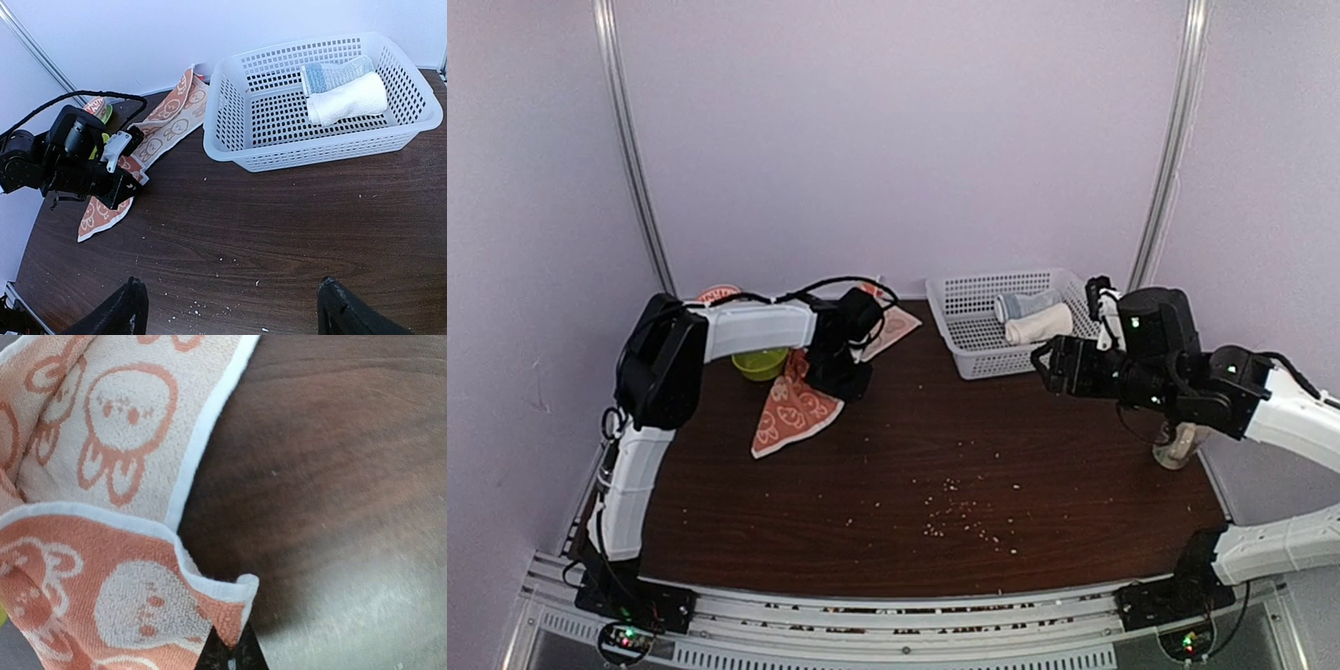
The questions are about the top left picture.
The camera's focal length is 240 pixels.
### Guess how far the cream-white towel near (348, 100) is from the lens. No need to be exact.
The cream-white towel near (348, 100) sits about 0.33 m away.

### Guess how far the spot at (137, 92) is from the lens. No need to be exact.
The spot at (137, 92) sits about 0.72 m away.

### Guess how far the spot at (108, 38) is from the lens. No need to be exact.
The spot at (108, 38) sits about 0.55 m away.

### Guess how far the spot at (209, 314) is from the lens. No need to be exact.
The spot at (209, 314) sits about 0.30 m away.

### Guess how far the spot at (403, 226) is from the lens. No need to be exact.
The spot at (403, 226) sits about 0.27 m away.

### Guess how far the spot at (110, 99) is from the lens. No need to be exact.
The spot at (110, 99) sits about 0.77 m away.

